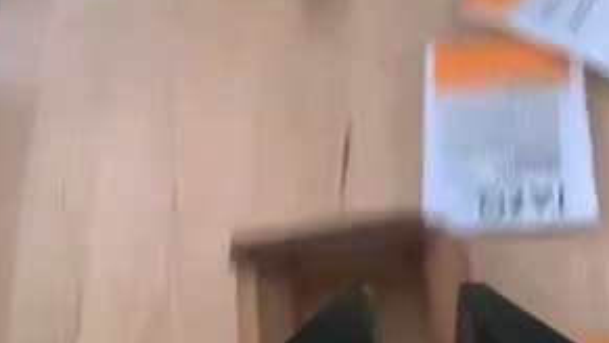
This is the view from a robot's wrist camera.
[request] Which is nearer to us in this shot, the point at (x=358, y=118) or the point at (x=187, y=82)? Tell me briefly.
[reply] Looks like the point at (x=358, y=118).
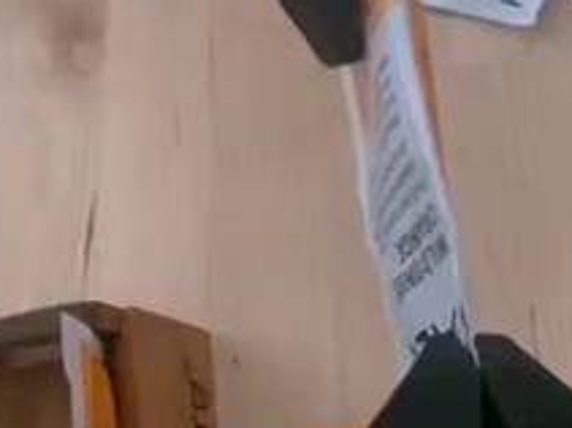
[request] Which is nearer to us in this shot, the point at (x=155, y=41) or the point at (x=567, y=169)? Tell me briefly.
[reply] Looks like the point at (x=567, y=169).
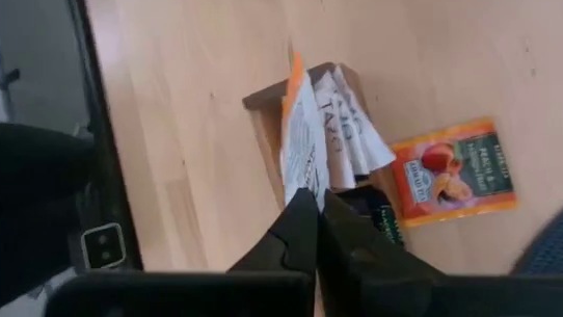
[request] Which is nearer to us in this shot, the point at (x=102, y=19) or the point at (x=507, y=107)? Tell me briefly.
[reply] Looks like the point at (x=507, y=107).
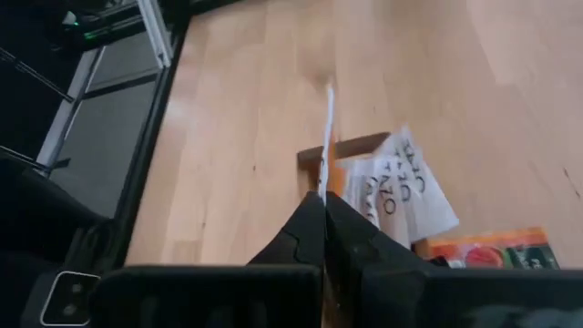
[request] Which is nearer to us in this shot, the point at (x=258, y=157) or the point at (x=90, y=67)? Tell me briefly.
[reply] Looks like the point at (x=258, y=157).
